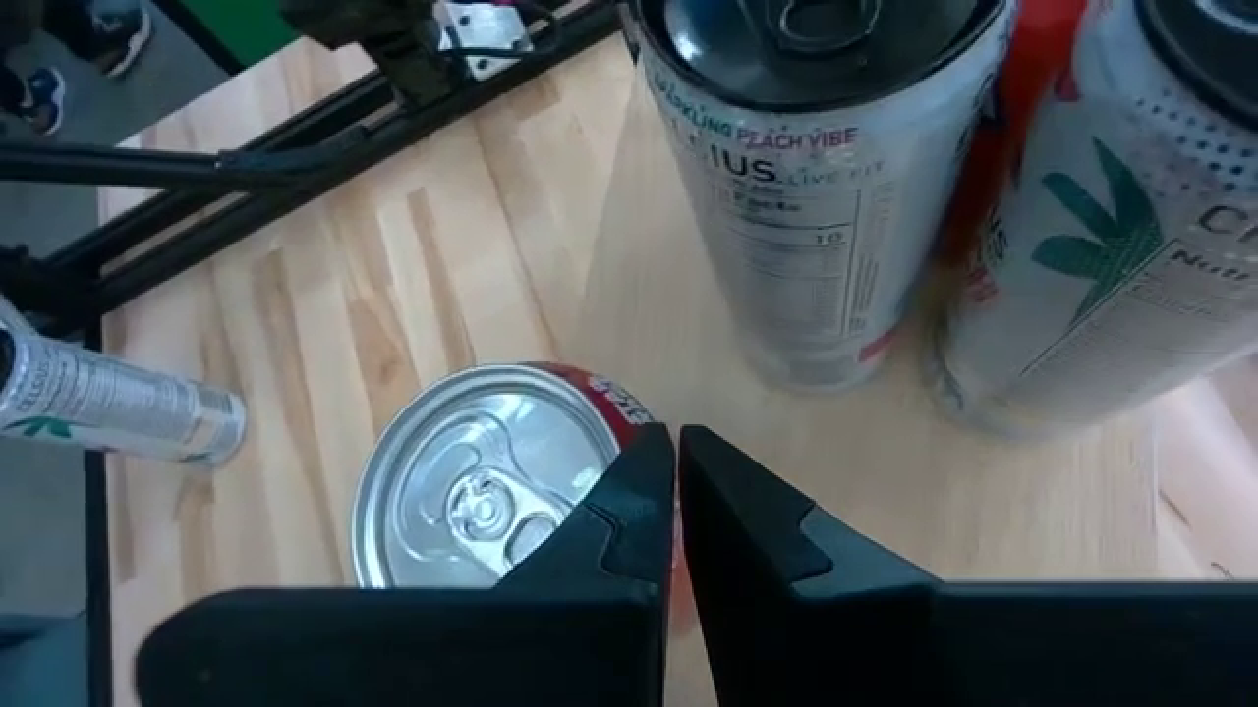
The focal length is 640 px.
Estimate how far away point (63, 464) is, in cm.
50.8
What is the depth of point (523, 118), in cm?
49.3
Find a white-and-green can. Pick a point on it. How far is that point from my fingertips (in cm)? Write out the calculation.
Where the fingertips would meet: at (689, 456), depth ≈ 10.9 cm
White-and-green can: at (85, 401), depth ≈ 36.5 cm
Forward = object depth - fingertip depth = 36.5 - 10.9 = 25.6 cm
Right of the fingertips ≈ -32.3 cm
Down from the fingertips ≈ 1.3 cm
Distance = √(forward² + right² + down²) = √(25.6² + (-32.3)² + 1.3²) = 41.2 cm
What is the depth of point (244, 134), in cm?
57.9
